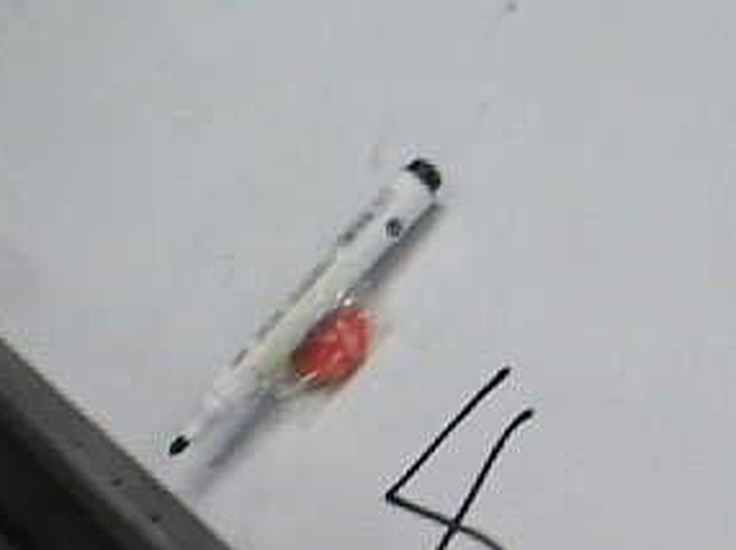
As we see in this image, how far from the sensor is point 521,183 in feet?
1.399

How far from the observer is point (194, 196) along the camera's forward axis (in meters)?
0.531

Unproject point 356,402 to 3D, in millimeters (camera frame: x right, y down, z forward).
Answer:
(-4, 42, 418)

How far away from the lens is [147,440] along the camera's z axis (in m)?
0.467

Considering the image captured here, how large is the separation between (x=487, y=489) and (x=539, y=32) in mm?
175

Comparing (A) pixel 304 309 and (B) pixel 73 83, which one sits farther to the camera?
(B) pixel 73 83

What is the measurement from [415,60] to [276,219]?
81 mm

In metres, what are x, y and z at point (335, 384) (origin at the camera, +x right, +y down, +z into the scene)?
(-0.011, 0.037, 0.428)

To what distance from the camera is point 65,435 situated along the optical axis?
0.491 m

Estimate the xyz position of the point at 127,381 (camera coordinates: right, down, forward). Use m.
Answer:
(-0.095, 0.042, 0.493)

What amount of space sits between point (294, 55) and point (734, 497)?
0.288 metres

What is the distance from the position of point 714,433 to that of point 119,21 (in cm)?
41.0

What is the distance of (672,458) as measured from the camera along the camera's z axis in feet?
1.120

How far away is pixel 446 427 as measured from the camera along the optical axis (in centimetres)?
39.1

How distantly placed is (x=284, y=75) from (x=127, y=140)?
0.303 feet

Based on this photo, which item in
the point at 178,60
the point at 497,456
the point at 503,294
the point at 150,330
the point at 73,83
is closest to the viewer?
the point at 497,456

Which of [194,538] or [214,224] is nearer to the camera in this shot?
[194,538]

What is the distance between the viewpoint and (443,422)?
39.3cm

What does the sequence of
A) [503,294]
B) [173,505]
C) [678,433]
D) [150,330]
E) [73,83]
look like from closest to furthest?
[678,433], [503,294], [173,505], [150,330], [73,83]

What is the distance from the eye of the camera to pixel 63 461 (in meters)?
0.483

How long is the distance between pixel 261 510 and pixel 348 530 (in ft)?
0.129

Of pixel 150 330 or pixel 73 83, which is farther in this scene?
pixel 73 83

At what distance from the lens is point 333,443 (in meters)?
0.414
